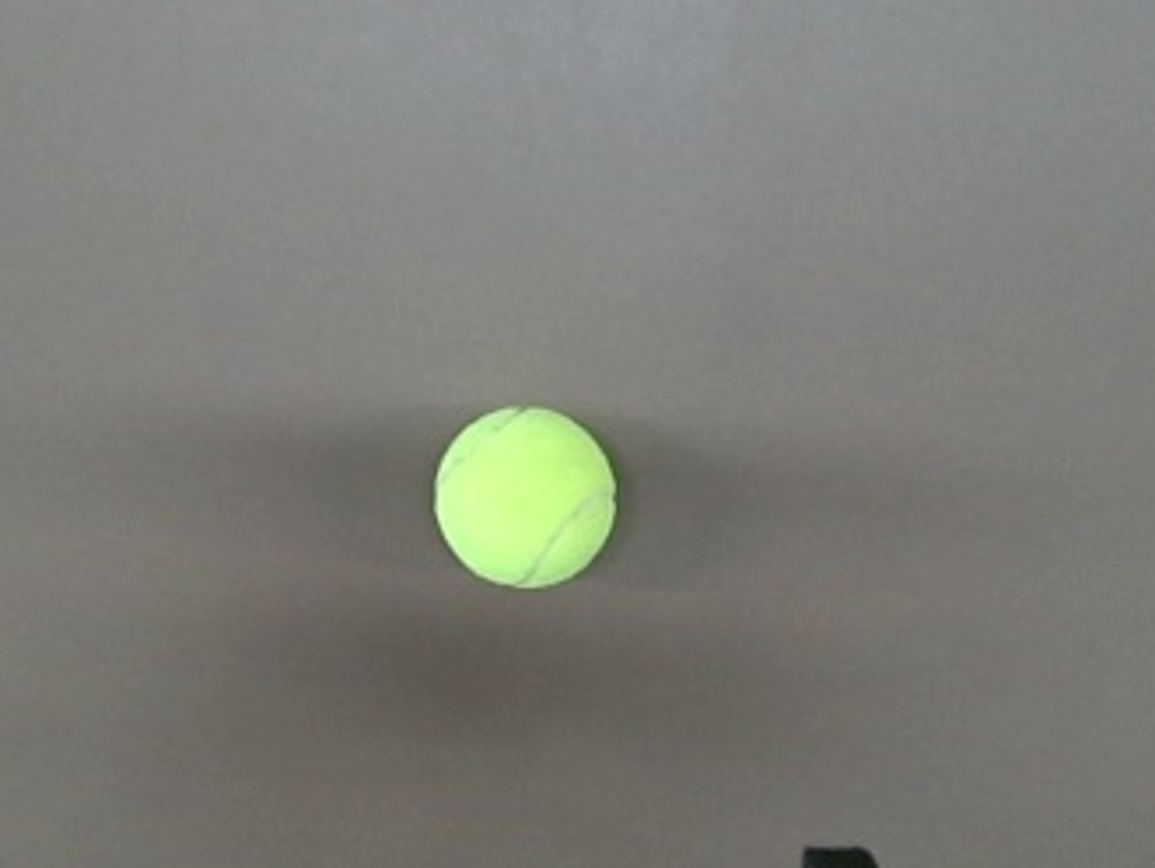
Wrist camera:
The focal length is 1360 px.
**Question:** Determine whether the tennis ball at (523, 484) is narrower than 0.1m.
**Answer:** yes

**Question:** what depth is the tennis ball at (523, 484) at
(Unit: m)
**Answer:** It's about 0.478m away.

